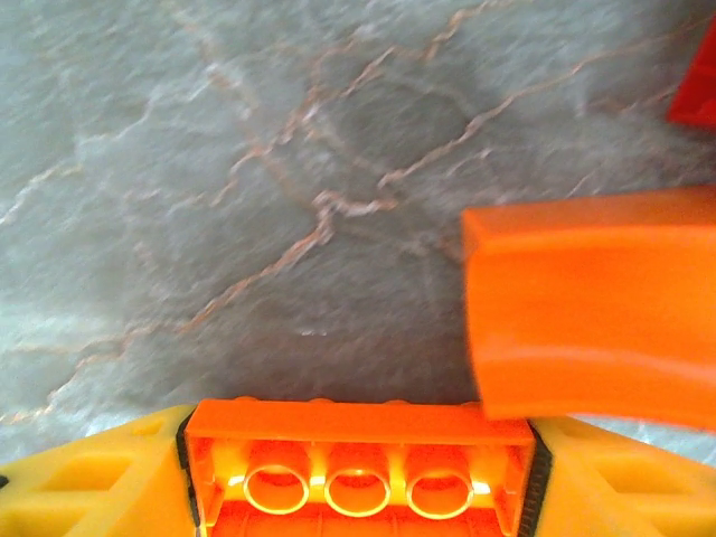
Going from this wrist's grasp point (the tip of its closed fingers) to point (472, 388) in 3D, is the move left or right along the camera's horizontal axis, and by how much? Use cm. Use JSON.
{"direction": "right", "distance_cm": 2.4}

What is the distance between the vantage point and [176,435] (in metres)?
0.077

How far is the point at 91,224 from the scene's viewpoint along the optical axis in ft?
0.277

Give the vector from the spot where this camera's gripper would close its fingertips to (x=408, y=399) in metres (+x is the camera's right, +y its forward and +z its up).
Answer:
(0.011, 0.001, 0.007)

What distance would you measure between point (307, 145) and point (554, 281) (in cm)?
4.6

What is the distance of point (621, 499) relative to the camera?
0.192 ft

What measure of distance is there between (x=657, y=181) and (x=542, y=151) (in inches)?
0.83

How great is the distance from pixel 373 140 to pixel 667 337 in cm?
5.5

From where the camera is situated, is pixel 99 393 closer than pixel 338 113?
No

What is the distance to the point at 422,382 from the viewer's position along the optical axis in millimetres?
93

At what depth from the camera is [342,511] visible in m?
0.080

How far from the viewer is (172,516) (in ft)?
0.246

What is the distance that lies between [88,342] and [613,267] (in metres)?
0.101

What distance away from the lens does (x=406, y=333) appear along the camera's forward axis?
0.089 metres

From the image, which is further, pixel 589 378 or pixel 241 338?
pixel 241 338

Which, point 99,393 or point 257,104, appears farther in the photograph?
point 99,393

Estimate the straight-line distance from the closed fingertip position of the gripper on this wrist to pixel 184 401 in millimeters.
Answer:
40

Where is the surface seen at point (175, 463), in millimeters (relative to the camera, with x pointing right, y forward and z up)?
(-31, 76, -34)

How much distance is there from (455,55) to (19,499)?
0.090 meters

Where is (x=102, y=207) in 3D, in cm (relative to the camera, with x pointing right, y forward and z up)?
(-4.8, 8.3, 1.2)

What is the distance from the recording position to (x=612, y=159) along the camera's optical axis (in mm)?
75

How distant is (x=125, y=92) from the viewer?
0.247 ft

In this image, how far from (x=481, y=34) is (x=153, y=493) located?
0.290ft

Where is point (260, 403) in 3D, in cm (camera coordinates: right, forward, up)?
(-1.8, 8.5, -2.6)
